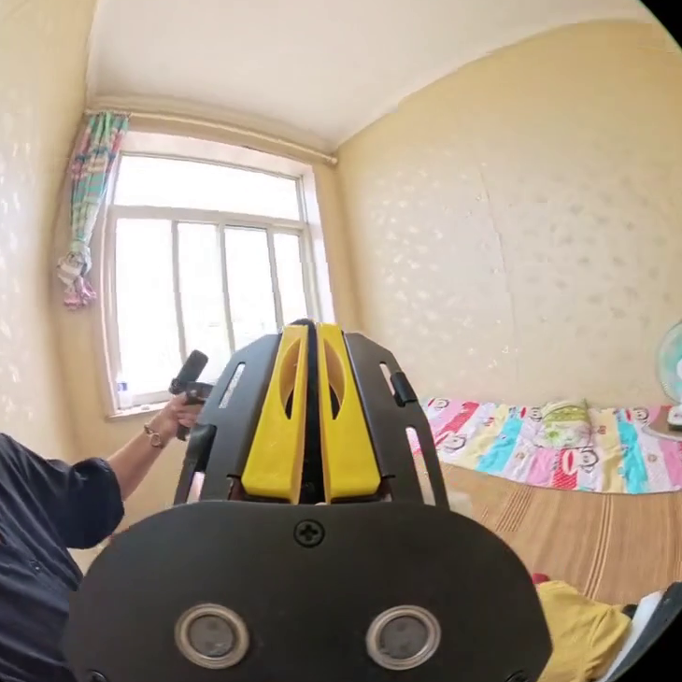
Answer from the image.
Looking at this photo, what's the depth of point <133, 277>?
1.39 m
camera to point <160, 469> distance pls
1.28 m
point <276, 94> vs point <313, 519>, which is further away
Point <276, 94>
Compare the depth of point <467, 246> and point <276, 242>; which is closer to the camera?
Point <467, 246>
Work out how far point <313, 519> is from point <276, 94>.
2.55 m
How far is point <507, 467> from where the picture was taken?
0.94 m
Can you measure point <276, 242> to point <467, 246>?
1.59 m
